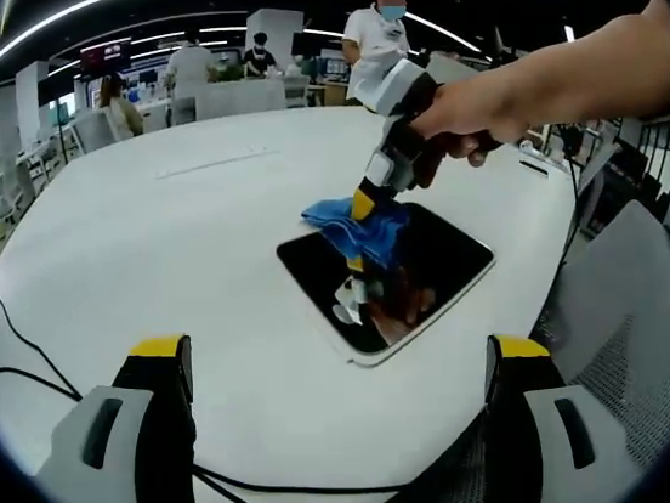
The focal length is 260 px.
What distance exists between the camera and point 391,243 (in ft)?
0.894

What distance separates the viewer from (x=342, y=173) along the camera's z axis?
477 mm

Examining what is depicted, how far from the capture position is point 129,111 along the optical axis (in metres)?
1.154

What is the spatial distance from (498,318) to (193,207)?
1.426 ft

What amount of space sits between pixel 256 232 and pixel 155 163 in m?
0.471

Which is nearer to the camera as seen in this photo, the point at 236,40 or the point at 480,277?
the point at 480,277

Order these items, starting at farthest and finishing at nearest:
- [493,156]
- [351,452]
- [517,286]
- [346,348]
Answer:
[493,156] > [517,286] > [346,348] > [351,452]

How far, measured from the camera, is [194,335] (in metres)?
0.192

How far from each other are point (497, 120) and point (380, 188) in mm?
135

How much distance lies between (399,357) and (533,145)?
1277 millimetres

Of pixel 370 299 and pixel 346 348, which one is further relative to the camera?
pixel 370 299

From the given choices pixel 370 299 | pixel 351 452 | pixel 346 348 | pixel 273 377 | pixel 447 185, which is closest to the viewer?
pixel 351 452

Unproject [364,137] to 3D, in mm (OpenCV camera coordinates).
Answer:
(90, -339, 716)

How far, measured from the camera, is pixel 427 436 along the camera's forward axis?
139 mm

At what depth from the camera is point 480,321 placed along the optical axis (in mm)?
219

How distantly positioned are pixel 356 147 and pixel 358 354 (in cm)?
56.0

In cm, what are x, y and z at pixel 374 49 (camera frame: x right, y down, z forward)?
(4.0, -19.8, 19.5)

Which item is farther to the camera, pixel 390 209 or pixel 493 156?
pixel 493 156

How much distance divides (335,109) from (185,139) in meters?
0.755

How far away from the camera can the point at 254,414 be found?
0.487 ft

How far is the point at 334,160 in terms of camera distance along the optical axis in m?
0.532

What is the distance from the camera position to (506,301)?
23.8 cm

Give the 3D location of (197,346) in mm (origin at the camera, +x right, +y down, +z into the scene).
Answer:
(-115, 82, 184)
